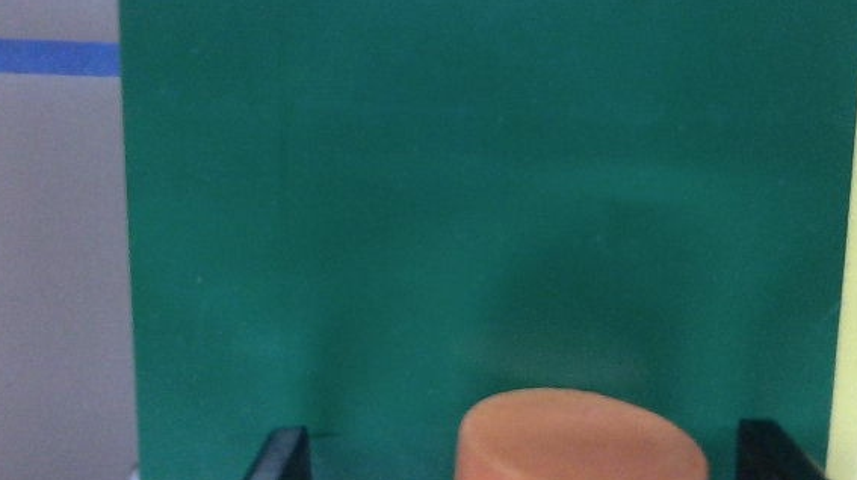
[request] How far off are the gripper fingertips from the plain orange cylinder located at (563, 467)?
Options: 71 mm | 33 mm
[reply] 33 mm
